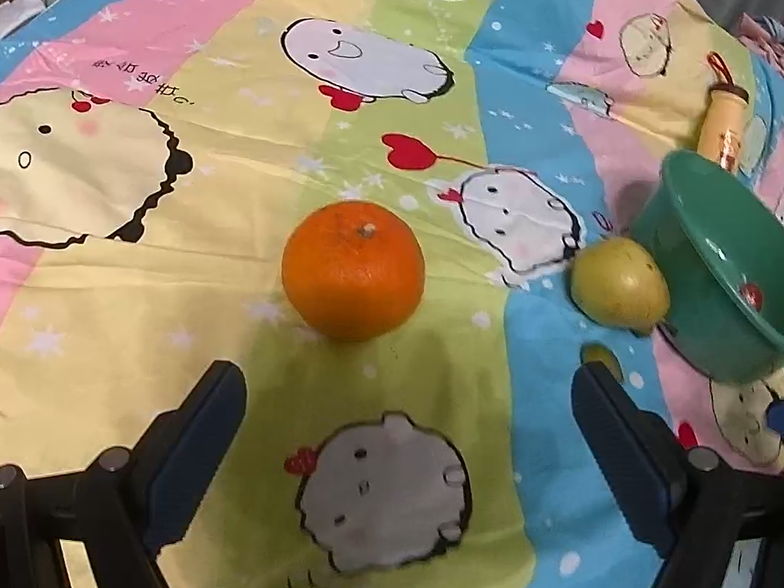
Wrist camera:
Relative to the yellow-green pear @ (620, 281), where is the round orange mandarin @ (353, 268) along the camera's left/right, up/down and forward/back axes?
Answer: 14.4 cm to the left, 1.1 cm up, 6.1 cm back
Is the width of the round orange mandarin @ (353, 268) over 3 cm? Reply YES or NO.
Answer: YES
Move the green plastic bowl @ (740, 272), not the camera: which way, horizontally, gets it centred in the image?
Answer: Left
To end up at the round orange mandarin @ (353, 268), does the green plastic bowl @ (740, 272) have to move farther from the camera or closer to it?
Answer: Closer
